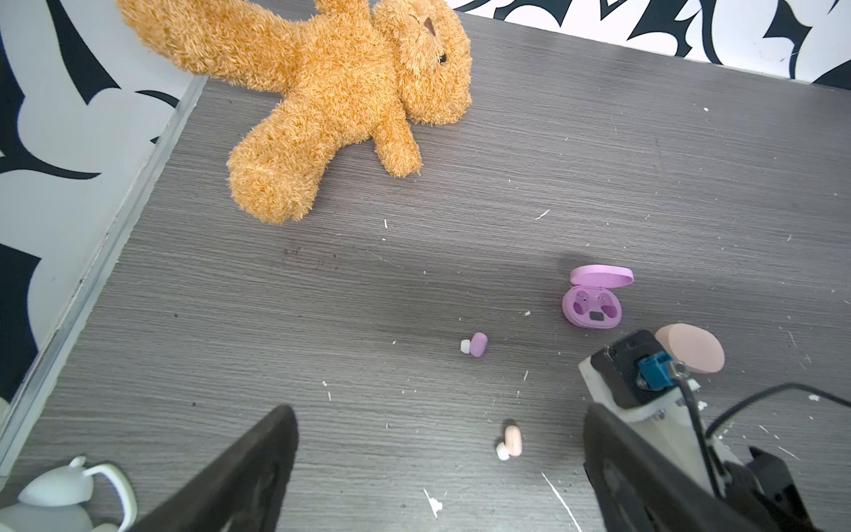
**Direction to move the peach earbud so it's aligned with the gripper (right/left, image frame)?**
Left.

**To place the case at 594,299 at the horizontal centre of the image, should we move it left or right?**
Left.

**To get to the peach earbud, does the case at 594,299 need to travel up or down in the frame?**
Down.

